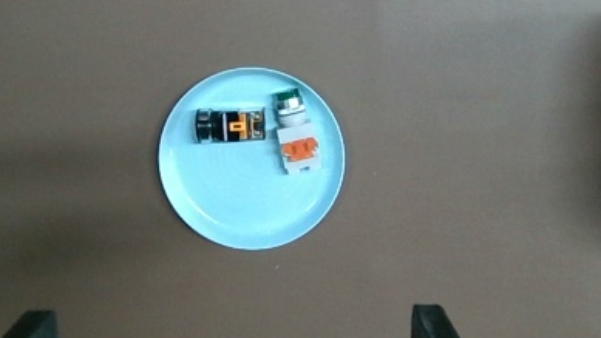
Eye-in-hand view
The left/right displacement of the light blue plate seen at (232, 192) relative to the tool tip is 4 cm to the left.
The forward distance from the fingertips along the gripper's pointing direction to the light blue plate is 44 cm.
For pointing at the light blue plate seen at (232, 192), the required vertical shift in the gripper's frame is down.
